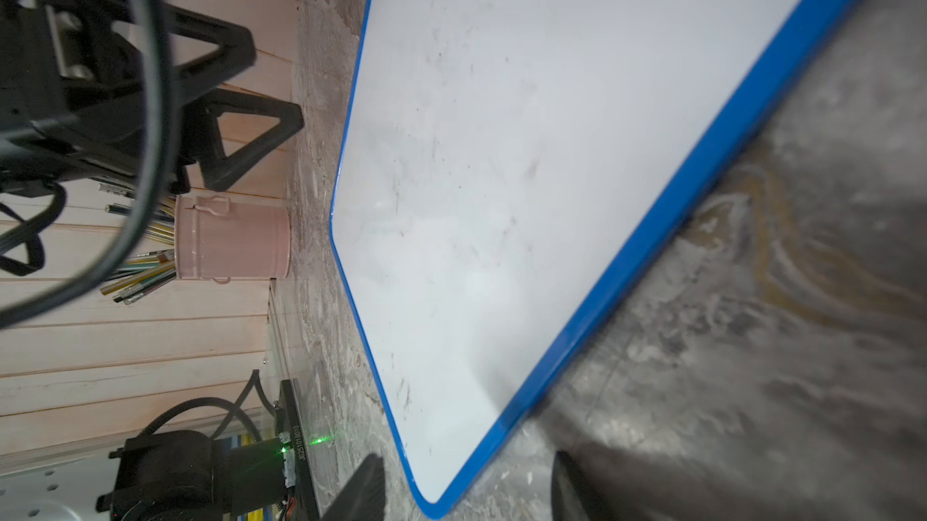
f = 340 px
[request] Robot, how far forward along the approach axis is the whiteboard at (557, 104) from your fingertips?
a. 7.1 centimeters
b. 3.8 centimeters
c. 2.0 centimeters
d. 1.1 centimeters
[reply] b
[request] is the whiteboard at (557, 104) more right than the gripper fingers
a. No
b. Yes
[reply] b
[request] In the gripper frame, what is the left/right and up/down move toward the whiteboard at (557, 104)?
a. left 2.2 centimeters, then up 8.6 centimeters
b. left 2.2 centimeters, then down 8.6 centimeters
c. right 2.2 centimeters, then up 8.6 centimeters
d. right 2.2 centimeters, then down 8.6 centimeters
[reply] c
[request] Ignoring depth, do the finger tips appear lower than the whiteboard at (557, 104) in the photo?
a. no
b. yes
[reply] b
